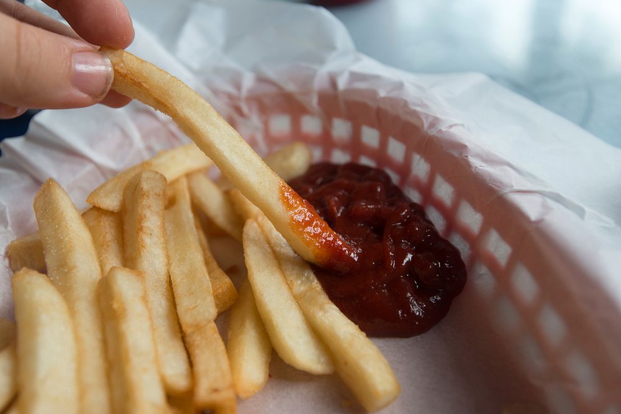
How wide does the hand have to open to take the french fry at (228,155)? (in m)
0.009 metres

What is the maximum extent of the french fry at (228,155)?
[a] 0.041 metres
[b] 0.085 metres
[b]

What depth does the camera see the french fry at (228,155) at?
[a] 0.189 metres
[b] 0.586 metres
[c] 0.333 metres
[a]

